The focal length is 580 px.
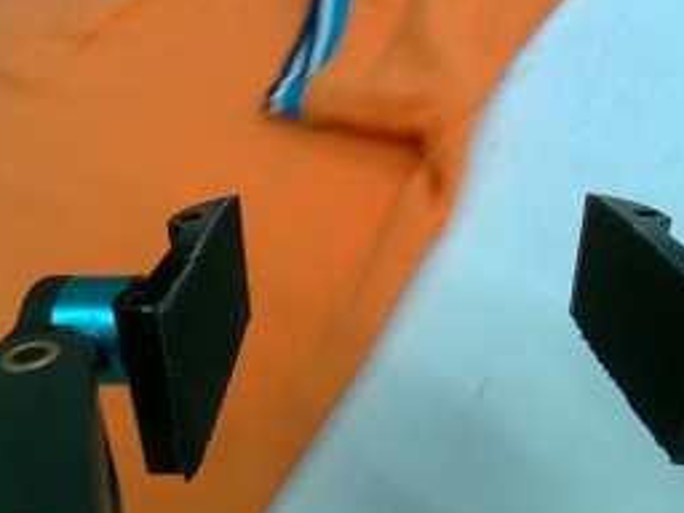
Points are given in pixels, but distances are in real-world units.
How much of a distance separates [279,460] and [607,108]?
16.0cm

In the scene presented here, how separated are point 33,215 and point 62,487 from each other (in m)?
0.18

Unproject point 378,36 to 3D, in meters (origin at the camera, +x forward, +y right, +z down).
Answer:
(0.242, 0.015, -0.091)

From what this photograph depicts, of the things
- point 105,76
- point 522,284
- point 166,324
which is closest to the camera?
point 166,324

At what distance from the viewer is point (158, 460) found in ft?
0.26

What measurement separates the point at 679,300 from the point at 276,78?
0.627 ft

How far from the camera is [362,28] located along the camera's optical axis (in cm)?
24.7

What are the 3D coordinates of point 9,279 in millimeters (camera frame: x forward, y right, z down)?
(198, -111, 8)

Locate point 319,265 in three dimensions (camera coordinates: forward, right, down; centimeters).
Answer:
(18.0, -0.7, 0.3)

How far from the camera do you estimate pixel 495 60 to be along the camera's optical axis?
0.731 ft

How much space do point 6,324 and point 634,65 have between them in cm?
23.5

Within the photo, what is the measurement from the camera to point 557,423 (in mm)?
138

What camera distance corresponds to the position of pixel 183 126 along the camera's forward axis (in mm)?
229

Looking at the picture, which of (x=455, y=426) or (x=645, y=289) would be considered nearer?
(x=645, y=289)

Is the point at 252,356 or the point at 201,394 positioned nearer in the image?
the point at 201,394

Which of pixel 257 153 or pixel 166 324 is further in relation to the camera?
pixel 257 153

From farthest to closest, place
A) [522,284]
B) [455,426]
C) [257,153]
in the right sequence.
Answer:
[257,153], [522,284], [455,426]

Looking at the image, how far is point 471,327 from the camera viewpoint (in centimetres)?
15.8

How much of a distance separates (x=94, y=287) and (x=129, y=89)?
18.9 centimetres

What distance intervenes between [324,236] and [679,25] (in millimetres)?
164

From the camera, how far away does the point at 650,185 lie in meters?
0.18

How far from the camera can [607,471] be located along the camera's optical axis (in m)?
0.13

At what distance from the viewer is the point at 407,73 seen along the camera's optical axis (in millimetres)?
225
